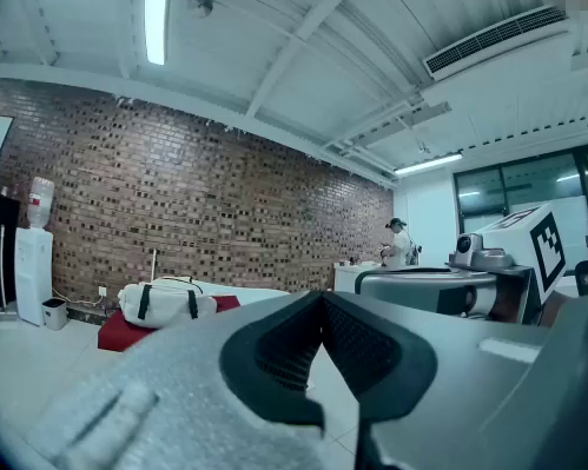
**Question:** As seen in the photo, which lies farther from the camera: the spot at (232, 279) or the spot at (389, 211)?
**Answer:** The spot at (389, 211) is deeper.

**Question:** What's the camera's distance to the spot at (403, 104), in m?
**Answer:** Maybe 1.33 meters.

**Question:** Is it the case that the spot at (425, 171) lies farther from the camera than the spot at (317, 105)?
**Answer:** Yes

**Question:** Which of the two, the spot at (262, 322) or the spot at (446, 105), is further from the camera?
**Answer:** I think the spot at (446, 105).

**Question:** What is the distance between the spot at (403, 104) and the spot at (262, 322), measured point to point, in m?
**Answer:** Best guess: 2.20 meters.

